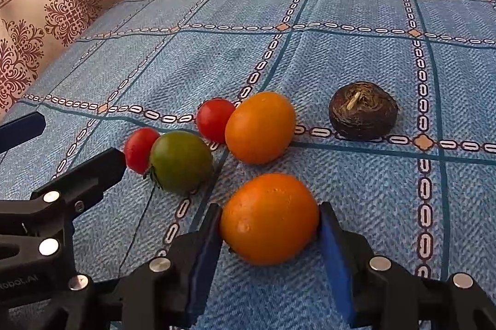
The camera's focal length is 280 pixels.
If the arm picks up the red tomato located at (x=138, y=147) and sets it down on the orange located at (x=268, y=221), is its sideways motion in the image rightward?
Answer: yes
Assuming the lens faces north, is the red tomato located at (x=138, y=147) west or east of the orange located at (x=268, y=221)?
Answer: west
Imagine walking toward the camera from a point far beyond both objects along its line of sight. Which would you reach second, the orange located at (x=268, y=221) or the red tomato located at (x=138, y=147)?
Answer: the orange
Scanning upward from the bottom edge of the image, which of the orange located at (x=268, y=221) or the red tomato located at (x=138, y=147) do you hit last?
Answer: the red tomato
